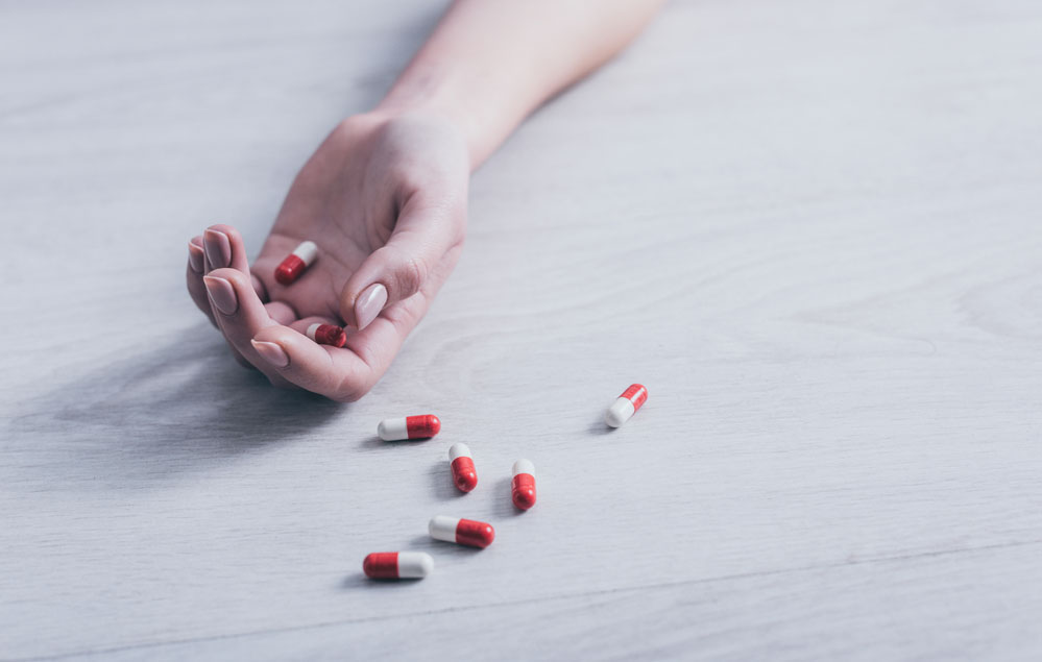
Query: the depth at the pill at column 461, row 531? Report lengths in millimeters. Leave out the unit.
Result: 324
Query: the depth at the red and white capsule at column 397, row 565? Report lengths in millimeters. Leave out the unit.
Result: 315
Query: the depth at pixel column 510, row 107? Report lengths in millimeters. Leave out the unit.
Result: 453
